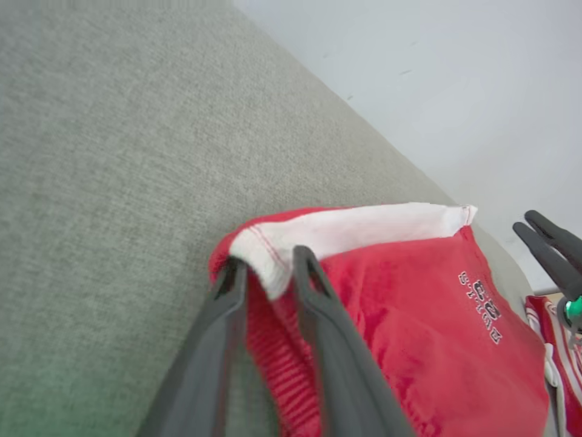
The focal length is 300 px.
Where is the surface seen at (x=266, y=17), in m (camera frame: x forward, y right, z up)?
(0.428, -0.036, 0.298)

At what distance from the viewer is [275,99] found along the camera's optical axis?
19.1cm

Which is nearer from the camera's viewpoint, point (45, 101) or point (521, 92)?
point (45, 101)

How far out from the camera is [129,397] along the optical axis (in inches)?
3.15

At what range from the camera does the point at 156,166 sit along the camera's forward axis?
111 millimetres

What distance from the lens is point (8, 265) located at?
7.0 centimetres

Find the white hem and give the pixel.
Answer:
[349,230]

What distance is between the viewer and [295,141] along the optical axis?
18.6 cm

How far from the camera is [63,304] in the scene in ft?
0.250

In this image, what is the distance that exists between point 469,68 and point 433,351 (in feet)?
1.660

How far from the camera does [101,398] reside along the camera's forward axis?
0.075 m

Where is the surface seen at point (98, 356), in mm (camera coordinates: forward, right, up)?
(78, -53, -39)

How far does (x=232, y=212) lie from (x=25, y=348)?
8.1 cm

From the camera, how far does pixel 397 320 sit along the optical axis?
154mm

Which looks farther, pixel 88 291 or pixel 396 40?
pixel 396 40

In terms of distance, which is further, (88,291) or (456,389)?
(456,389)

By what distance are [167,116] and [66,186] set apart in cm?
5.4
